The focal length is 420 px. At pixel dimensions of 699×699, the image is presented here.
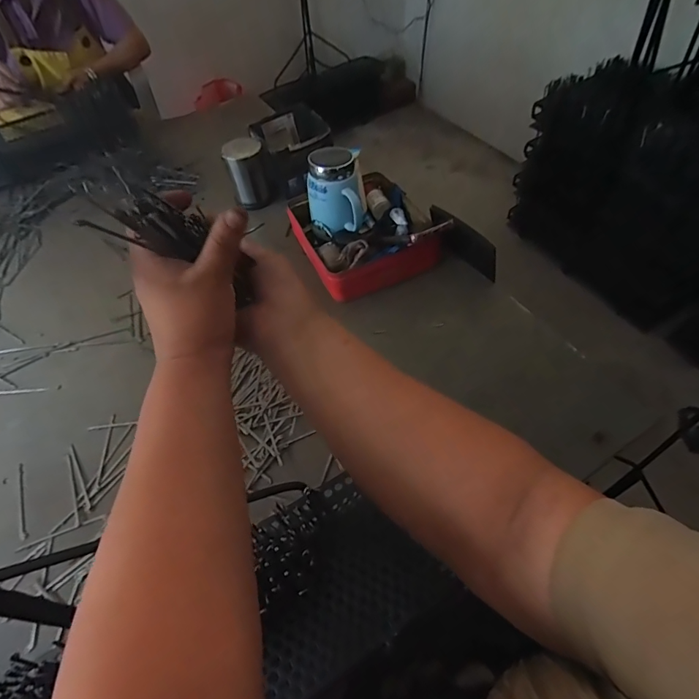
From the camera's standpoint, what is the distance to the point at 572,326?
1400 mm

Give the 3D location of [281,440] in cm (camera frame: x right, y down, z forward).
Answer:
(-8.7, 11.6, 54.2)

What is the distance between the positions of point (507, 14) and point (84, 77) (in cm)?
128.2

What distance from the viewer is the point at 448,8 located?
61.51 inches

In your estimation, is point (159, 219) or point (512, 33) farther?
point (512, 33)

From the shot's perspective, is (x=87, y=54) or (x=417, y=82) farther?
(x=417, y=82)

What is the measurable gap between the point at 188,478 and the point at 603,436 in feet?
1.578

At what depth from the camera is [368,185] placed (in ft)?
2.680

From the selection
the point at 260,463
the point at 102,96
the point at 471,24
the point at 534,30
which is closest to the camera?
the point at 260,463

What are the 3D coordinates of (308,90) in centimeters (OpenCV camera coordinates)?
(-17.4, -109.2, 179.0)

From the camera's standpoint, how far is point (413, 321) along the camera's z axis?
2.188 feet

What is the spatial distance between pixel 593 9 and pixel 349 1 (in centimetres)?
96.4

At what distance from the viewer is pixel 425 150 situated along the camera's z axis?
1743 millimetres

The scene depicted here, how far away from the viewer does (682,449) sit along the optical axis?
105.3 cm

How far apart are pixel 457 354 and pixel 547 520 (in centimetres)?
37.3

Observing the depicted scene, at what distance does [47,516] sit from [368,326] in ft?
1.624

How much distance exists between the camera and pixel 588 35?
1.160m

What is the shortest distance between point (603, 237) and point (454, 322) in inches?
37.22

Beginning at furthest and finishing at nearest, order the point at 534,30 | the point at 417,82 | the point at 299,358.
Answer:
1. the point at 417,82
2. the point at 534,30
3. the point at 299,358

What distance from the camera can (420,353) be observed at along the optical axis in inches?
25.64

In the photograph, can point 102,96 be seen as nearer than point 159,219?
No

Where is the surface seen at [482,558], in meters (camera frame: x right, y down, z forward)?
(0.087, 0.137, 0.279)

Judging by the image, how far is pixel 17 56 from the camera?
101.7 centimetres
